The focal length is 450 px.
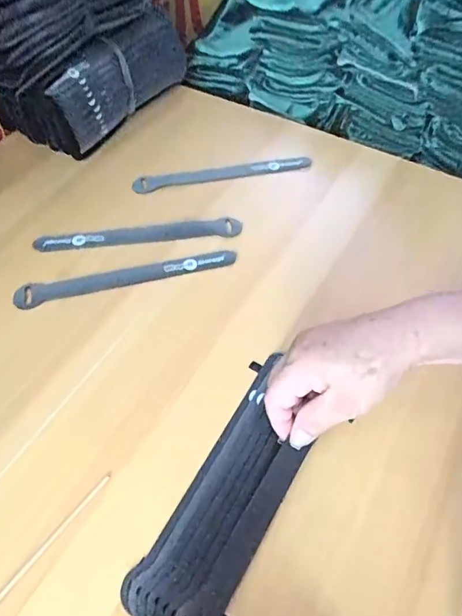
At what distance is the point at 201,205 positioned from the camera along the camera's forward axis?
482 millimetres

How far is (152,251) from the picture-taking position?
0.44 meters

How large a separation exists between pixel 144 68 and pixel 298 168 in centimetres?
25.3

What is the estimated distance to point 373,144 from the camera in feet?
2.05

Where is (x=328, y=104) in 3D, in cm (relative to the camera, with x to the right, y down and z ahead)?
(13.0, -27.1, 60.2)

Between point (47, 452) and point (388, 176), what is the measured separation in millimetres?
440

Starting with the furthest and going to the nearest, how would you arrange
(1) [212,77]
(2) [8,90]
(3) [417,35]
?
(1) [212,77]
(3) [417,35]
(2) [8,90]

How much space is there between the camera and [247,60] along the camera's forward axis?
58.3 centimetres

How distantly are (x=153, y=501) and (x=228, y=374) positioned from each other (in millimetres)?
107

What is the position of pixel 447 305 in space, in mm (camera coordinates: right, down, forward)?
(140, -1, 292)

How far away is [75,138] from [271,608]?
46.0cm

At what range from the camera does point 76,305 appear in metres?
0.39

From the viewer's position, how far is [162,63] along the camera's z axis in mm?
577

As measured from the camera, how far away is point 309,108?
0.61 m

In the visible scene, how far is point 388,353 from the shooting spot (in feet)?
0.89

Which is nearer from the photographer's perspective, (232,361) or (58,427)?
(58,427)

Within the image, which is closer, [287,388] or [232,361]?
[287,388]

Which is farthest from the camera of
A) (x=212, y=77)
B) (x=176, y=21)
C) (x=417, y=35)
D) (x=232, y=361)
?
(x=176, y=21)

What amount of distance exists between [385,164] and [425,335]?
0.30 m

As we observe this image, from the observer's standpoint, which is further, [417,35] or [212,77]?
[212,77]

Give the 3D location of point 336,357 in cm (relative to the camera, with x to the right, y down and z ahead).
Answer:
(6.6, 3.1, 28.0)

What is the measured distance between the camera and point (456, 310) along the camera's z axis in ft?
0.94

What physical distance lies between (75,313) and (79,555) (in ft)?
0.62
